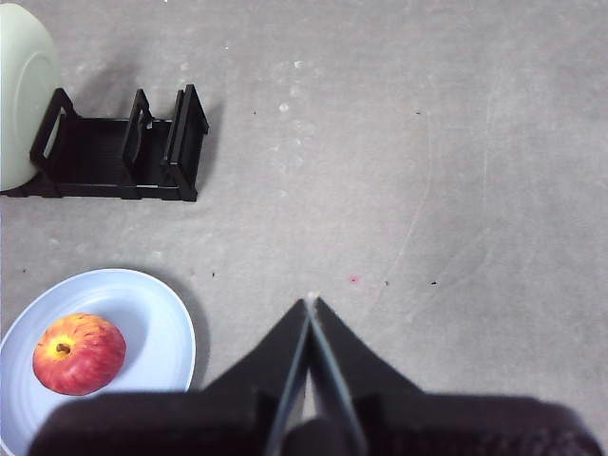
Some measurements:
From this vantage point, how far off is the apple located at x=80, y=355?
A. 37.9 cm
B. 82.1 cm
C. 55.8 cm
A.

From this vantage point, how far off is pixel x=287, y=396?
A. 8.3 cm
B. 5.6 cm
A.

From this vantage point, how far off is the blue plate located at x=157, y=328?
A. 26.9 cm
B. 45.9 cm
B.

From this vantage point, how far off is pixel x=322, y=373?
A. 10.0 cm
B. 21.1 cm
A.

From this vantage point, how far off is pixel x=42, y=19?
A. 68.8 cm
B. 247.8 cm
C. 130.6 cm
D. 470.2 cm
A.

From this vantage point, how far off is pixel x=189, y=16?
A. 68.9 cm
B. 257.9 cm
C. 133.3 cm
A.

